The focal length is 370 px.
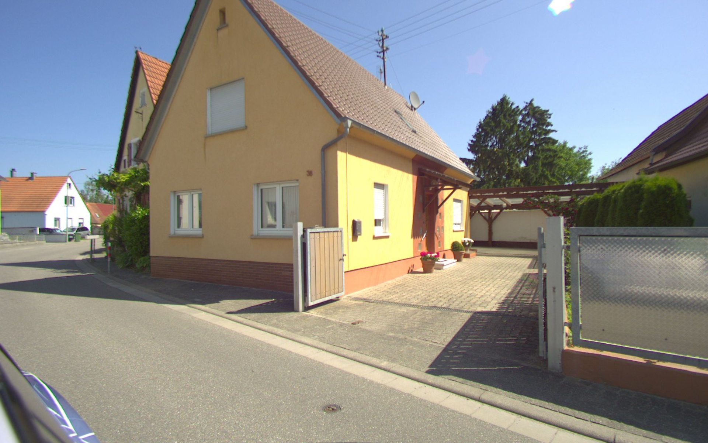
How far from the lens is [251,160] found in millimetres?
8957

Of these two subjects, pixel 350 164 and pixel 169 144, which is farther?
pixel 169 144

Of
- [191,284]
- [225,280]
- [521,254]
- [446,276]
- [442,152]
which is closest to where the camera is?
[225,280]

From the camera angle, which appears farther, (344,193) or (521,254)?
(521,254)

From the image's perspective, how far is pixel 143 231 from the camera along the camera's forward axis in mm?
12712

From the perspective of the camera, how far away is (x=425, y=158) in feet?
36.2

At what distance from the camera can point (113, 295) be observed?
29.2ft

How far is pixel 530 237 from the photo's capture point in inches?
784

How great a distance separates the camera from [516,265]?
13.2m

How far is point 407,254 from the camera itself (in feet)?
35.0

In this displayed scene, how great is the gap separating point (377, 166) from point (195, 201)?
544cm

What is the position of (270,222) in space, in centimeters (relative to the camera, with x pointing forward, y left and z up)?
(892, 190, -4)

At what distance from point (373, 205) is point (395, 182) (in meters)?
1.54

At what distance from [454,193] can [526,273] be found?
476 centimetres

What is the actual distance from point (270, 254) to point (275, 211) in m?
1.09

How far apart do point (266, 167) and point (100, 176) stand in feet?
38.6

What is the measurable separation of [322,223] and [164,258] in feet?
19.0

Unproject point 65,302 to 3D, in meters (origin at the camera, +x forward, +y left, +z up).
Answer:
(7.96, 6.13, -1.72)

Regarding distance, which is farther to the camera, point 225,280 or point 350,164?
point 225,280

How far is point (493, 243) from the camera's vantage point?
21.5 m

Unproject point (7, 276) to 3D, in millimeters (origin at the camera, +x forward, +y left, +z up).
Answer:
(12417, 11513, -1846)

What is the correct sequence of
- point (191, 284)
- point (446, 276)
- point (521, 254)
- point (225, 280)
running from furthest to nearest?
point (521, 254)
point (446, 276)
point (191, 284)
point (225, 280)

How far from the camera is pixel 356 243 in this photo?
8.13m
